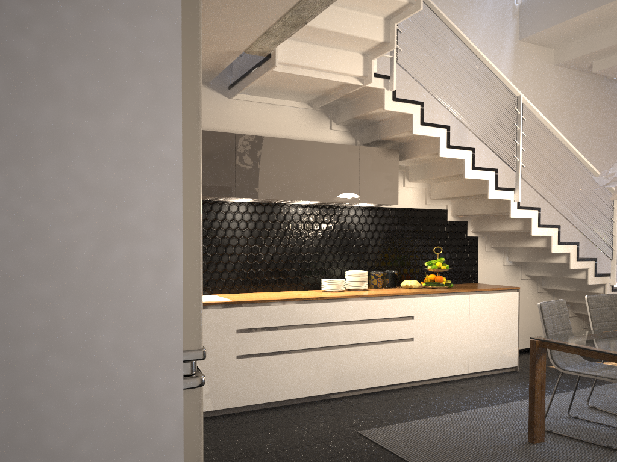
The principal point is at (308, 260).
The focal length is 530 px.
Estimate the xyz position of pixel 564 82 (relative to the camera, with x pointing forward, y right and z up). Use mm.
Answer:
(6686, 3205, 2229)

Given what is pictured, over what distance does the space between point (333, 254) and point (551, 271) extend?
2702mm

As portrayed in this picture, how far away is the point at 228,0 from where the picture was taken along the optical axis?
9.96 ft

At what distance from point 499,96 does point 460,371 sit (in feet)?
8.62

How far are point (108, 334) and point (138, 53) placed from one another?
0.81 ft

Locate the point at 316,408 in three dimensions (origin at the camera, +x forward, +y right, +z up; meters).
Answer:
(4.32, 0.07, -1.20)

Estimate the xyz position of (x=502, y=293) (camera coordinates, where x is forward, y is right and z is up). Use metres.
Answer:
(5.46, 1.99, -0.34)

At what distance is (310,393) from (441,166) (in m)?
2.48

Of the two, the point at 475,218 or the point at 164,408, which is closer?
the point at 164,408

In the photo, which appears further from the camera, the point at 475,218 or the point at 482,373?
the point at 475,218

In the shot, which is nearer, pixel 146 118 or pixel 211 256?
pixel 146 118

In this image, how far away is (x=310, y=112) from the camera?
5071 millimetres

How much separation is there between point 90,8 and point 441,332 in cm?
496

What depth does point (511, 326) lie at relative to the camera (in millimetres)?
5527

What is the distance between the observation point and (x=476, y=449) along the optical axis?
346 cm

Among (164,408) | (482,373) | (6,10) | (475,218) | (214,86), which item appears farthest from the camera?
(475,218)

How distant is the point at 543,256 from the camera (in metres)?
5.86

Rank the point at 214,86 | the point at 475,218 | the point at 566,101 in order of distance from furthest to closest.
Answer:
1. the point at 566,101
2. the point at 475,218
3. the point at 214,86

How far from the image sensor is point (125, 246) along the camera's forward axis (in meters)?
0.46

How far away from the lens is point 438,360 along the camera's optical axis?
509 cm

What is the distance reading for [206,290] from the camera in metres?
4.64

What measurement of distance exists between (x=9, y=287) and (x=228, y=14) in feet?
10.5

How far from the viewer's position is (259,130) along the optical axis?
484cm
